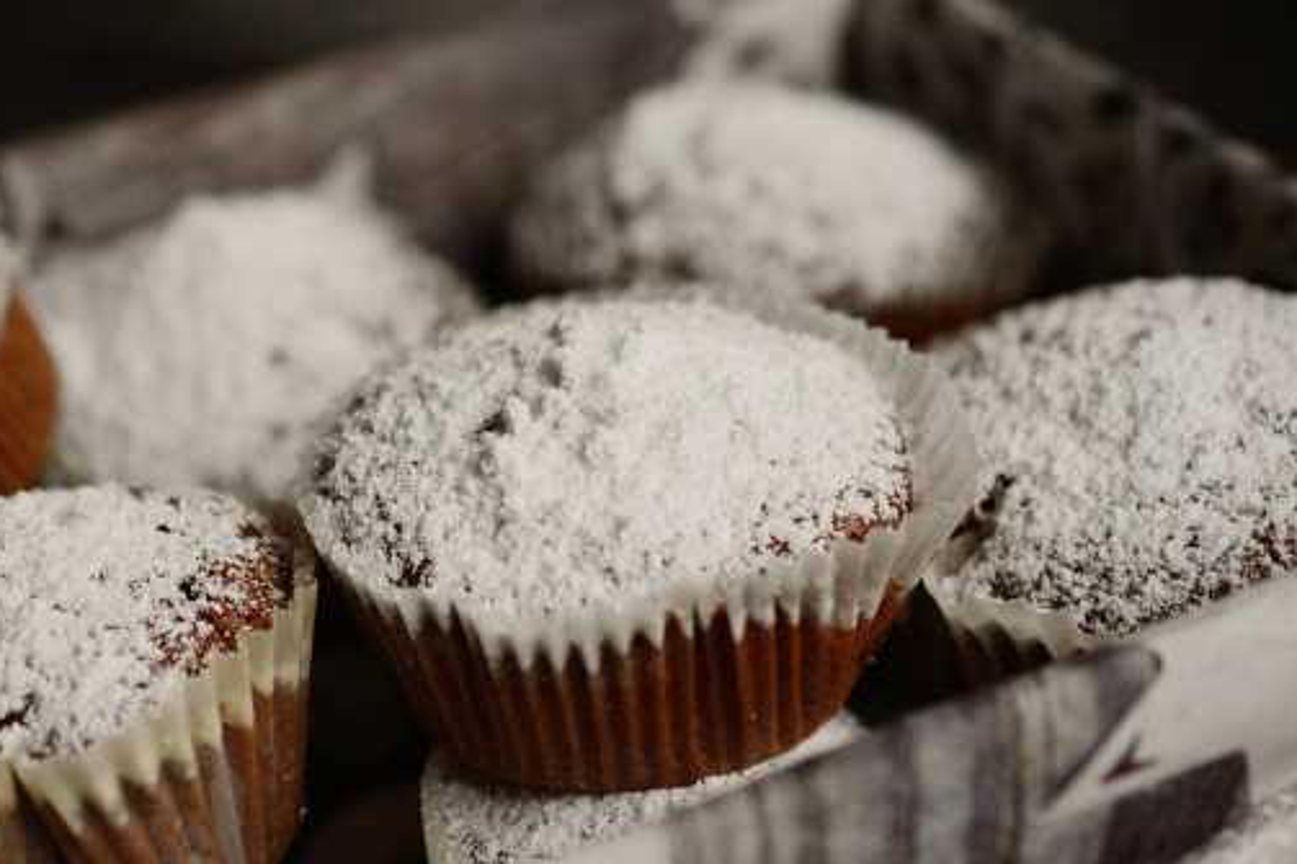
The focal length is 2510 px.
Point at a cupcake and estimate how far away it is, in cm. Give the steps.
Position in the image: (635, 530)
Opposite edges: (341, 581), (970, 473)
Size in pixels = √((970 − 341)² + (581 − 473)²) = 638 px
Real size ≈ 6.8 cm
Distance from the camera = focal length × real size ÷ size in pixels = 2510 × 6.8 ÷ 638 = 26.8 cm
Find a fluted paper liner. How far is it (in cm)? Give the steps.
Position in the image: (689, 633)
Opposite edges: (452, 756), (973, 478)
Size in pixels = √((973 − 452)² + (756 − 478)²) = 591 px
Real size ≈ 6.3 cm
Distance from the camera = focal length × real size ÷ size in pixels = 2510 × 6.3 ÷ 591 = 26.8 cm
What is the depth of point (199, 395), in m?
0.34
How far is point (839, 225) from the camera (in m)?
0.35
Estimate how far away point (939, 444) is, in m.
0.27
